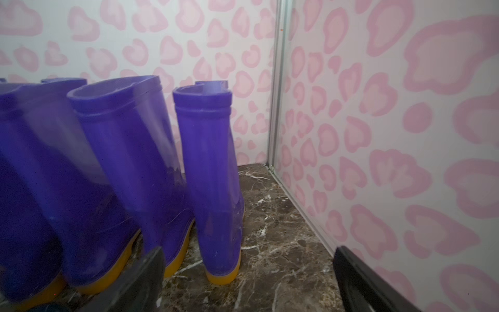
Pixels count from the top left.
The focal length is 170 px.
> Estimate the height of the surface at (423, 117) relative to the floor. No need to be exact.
24 cm
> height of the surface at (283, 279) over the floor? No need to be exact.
0 cm
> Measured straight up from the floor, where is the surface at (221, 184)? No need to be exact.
19 cm
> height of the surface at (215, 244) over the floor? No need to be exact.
9 cm
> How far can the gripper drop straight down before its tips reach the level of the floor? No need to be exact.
21 cm
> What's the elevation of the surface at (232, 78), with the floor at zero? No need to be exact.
26 cm
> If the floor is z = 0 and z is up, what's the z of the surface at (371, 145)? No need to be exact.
18 cm
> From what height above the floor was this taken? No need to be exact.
30 cm
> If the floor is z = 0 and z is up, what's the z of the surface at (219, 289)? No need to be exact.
0 cm
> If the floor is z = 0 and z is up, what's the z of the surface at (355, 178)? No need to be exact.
11 cm
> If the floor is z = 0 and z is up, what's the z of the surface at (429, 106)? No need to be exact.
25 cm
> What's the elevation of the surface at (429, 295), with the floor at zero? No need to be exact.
3 cm
